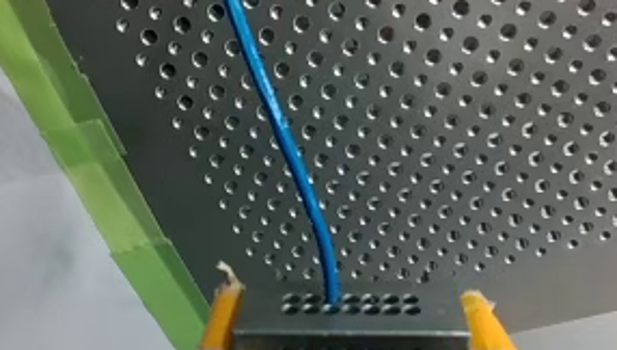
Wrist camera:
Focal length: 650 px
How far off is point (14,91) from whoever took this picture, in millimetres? 385 mm
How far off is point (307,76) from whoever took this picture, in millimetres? 367 mm
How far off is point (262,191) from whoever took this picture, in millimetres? 405 mm
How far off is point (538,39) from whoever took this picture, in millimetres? 342 mm
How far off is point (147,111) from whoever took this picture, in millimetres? 382 mm
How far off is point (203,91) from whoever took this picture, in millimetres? 373 mm
